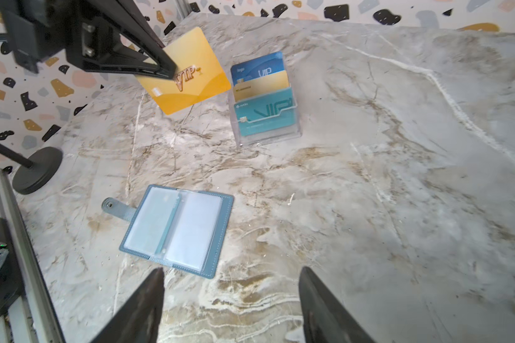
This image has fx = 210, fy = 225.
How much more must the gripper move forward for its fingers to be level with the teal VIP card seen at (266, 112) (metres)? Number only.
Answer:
0.267
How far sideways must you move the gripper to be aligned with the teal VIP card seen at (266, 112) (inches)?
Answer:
right: 2.3
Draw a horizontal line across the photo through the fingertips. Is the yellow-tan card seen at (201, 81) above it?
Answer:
yes
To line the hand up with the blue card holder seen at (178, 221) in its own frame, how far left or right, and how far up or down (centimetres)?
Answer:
left: 7.3 / down: 12.3
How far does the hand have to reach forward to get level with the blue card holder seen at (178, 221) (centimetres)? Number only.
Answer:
17.0
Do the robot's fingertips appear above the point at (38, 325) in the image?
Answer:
yes
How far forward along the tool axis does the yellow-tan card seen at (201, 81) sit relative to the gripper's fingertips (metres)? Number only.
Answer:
0.141
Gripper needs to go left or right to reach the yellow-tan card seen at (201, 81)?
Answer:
left
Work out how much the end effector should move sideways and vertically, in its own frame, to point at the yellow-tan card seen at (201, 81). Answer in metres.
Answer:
left: 0.025 / up: 0.059
